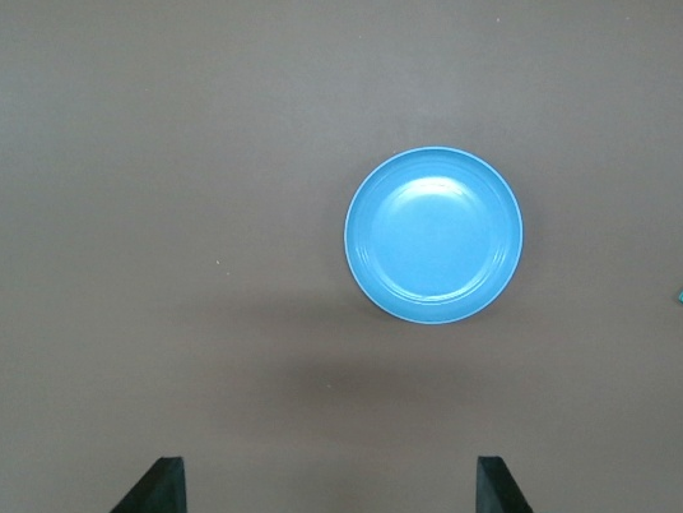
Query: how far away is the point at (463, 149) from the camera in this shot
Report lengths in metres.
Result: 0.556
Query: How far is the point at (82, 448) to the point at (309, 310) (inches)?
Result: 13.9
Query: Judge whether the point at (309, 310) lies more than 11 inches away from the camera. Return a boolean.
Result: True
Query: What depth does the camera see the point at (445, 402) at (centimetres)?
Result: 59.2
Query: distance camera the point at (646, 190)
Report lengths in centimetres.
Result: 54.4
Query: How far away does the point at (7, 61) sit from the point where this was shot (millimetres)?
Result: 583
